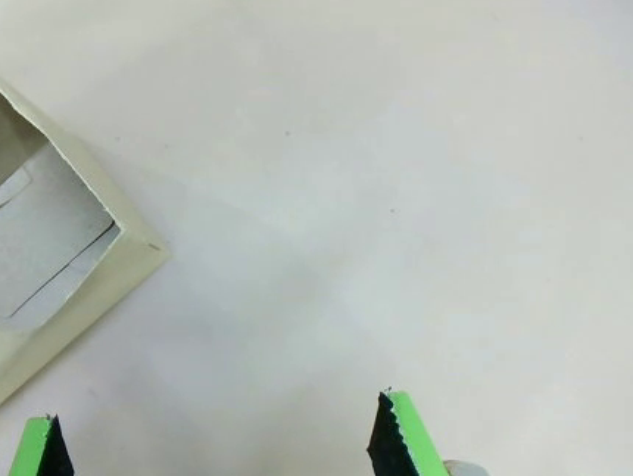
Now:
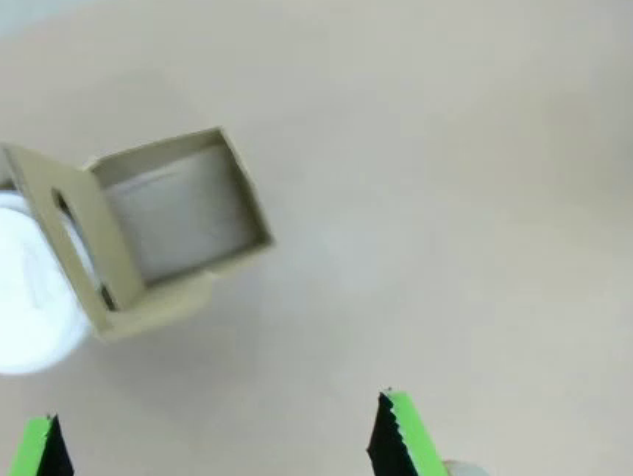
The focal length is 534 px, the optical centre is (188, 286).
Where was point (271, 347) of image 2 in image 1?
[243, 419]
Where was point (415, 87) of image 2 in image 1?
out of view
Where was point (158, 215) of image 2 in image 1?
[3, 267]
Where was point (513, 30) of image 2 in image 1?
out of view
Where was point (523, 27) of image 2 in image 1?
out of view
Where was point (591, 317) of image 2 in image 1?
out of view
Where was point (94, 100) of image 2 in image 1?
out of view
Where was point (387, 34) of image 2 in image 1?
out of view
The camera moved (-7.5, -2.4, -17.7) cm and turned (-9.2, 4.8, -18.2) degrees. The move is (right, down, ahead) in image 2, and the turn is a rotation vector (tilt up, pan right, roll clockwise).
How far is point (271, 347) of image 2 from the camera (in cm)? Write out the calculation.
Match in image 1: (243, 419)
Lens distortion: small
Without the rotation = (243, 419) rotated by (9.2, -4.8, 18.2) degrees = (168, 335)
Parallax in x = 168 - 271 = -103 px
Pixels from centre = 168 - 188 = -20 px
Depth = (focal length * move right - pixels from centre * move ahead) / parallax = (534 * (-7.5) - (-20) * (-17.7)) / (-103) = (-4005 - 354) / (-103) = -4359 / (-103) = 42.3 cm
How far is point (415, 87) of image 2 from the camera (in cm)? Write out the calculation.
Match in image 1: out of view, so can't triangulate
Depth: about 39.5 cm
